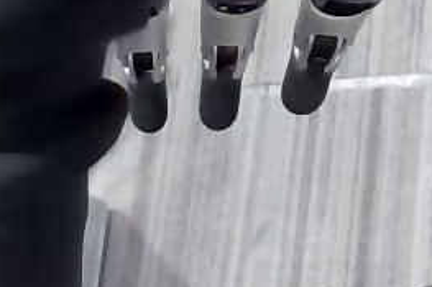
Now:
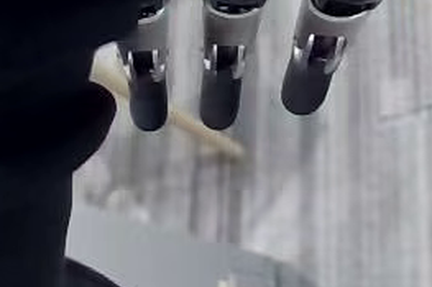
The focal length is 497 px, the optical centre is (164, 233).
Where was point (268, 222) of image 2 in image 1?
[109, 168]
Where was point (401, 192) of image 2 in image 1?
[230, 160]
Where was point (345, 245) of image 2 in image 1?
[174, 202]
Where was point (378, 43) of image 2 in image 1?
hidden
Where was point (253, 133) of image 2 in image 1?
hidden
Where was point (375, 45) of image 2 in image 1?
hidden
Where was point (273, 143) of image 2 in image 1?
hidden
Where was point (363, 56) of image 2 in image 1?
hidden
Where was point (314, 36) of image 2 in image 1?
on the gripper
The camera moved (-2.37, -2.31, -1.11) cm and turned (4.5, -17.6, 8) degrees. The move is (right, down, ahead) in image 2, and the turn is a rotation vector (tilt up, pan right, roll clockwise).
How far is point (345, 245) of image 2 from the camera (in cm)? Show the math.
Same point in image 1: (174, 202)
Lens distortion: small
Corrected for the turn = (174, 202) rotated by (-4.5, 17.6, -8) degrees = (330, 228)
Shift in y = 228 - 245 = -17 px
Pixels from centre = 228 - 233 = -5 px
Depth = (focal length × move down - pixels from centre × move ahead) / shift = (497 × (-2.31) - (-5) × (-1.11)) / (-17) = (-1148.07 - 5.55) / (-17) = -1153.62 / (-17) = 67.9 cm
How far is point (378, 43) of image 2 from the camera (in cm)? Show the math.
Same point in image 1: hidden, so can't triangulate
Depth ≈ 71.2 cm
